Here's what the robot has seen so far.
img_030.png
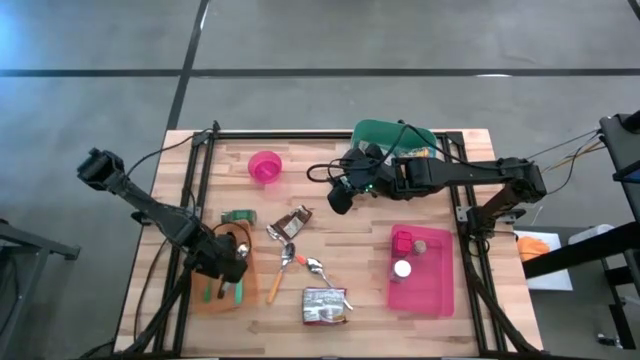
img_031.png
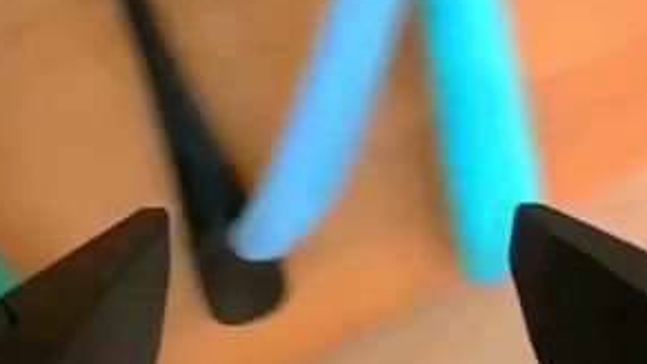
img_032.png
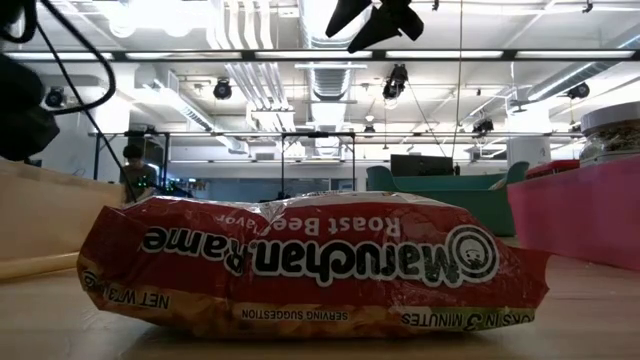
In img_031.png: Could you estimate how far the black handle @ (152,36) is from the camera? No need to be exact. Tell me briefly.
Close to 11 cm.
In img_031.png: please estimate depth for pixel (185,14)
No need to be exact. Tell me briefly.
It's about 11 cm away.
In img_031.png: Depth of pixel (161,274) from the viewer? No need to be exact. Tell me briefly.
Depth: 10 cm.
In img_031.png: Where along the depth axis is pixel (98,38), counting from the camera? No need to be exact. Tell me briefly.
I'd estimate 11 cm.
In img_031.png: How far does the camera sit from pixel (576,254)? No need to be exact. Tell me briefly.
9 cm, roughly.
